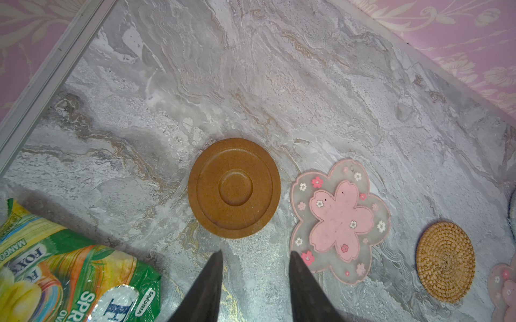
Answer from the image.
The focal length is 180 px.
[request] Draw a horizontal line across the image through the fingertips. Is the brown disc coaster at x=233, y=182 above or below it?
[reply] Above
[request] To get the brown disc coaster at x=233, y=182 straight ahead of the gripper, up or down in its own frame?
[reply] Down
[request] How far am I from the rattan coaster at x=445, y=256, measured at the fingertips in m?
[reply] About 0.346 meters
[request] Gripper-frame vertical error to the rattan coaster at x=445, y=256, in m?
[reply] Down: 0.158 meters
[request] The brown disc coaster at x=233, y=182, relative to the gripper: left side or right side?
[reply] Left
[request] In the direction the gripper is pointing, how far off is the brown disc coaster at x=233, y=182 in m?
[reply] About 0.119 meters
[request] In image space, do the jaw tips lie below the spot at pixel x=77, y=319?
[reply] No
